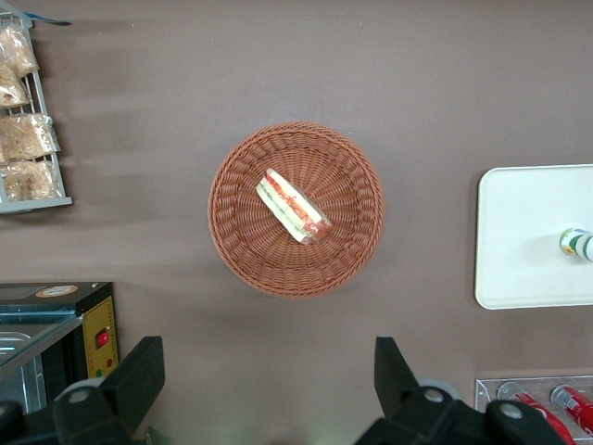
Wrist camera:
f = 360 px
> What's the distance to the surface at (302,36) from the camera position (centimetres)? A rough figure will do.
Approximately 58 centimetres
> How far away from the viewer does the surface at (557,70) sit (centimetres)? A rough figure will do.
Approximately 59 centimetres
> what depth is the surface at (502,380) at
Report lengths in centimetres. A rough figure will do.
Approximately 68 centimetres
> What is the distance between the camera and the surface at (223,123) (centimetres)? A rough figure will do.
Approximately 60 centimetres
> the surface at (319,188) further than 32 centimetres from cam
Yes
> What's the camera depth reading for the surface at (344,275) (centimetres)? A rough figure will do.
Approximately 58 centimetres
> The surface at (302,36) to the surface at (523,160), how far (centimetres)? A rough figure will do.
Approximately 43 centimetres
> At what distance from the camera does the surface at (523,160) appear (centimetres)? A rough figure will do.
Approximately 61 centimetres
